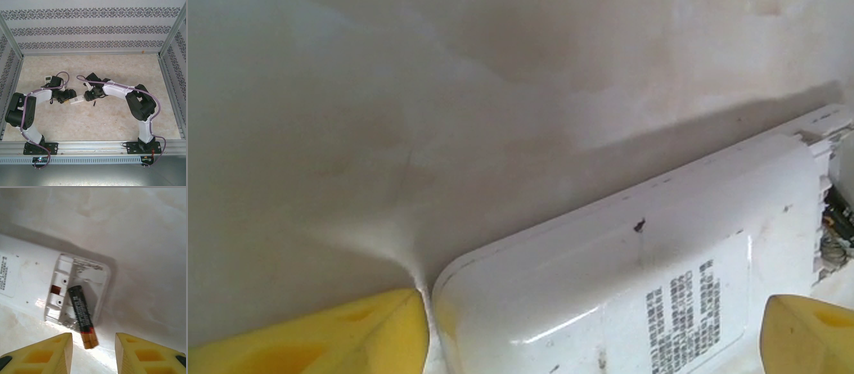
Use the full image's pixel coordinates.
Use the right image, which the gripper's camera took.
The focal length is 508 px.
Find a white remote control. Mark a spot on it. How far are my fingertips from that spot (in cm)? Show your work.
Where the fingertips would meet: pixel (595, 317), depth ≈ 9.4 cm
White remote control: pixel (614, 270), depth ≈ 9.8 cm
Forward = object depth - fingertip depth = 9.8 - 9.4 = 0.4 cm
Right of the fingertips ≈ 0.4 cm
Down from the fingertips ≈ -0.8 cm
Straight-line distance = √(forward² + right² + down²) = √(0.4² + 0.4² + (-0.8)²) = 1.0 cm
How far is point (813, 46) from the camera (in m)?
0.142
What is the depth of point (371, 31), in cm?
7.9
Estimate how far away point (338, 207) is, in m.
0.082
